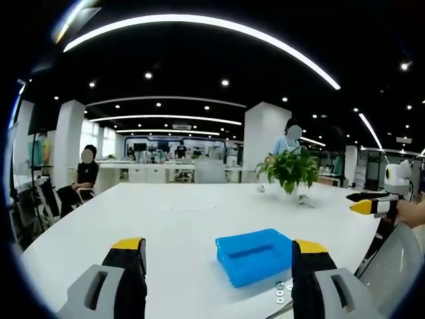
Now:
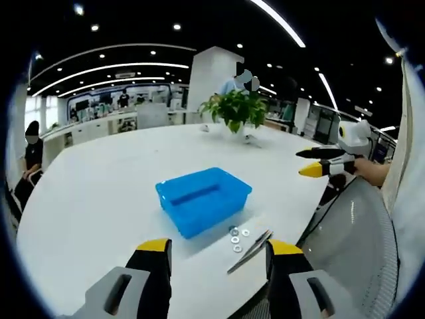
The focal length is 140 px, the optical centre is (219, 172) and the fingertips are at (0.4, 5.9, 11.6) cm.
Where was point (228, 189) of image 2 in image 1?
[280, 248]
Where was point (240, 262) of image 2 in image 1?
[280, 312]
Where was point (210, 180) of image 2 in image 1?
[265, 240]
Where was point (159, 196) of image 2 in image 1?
[217, 249]
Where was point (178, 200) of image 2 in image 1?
[234, 255]
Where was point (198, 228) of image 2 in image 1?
[248, 280]
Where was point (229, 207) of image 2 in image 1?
[278, 264]
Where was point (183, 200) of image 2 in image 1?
[238, 255]
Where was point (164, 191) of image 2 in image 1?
[222, 245]
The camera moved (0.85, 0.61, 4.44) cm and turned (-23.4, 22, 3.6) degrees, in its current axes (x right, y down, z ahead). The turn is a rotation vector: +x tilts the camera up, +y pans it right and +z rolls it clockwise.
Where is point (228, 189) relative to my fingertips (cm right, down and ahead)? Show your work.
In image 1: (280, 248)
Lens distortion: too large to triangulate
Estimated depth ≈ 34.6 cm
Right of the camera ≈ 2.0 cm
Down from the camera ≈ 4.0 cm
Offset = (right, down, depth) − fingertips = (2.0, 4.0, 34.6) − (0.4, 5.9, 11.6) = (1.6, -1.9, 23.0) cm
Is that point where the fingertips would close? no
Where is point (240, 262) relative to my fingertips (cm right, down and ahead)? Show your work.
In image 1: (280, 312)
Lens distortion: too large to triangulate
Estimated depth ≈ 19.1 cm
Right of the camera ≈ 3.4 cm
Down from the camera ≈ 14.5 cm
Offset = (right, down, depth) − fingertips = (3.4, 14.5, 19.1) − (0.4, 5.9, 11.6) = (3.0, 8.6, 7.5) cm
Is that point where the fingertips would close? no
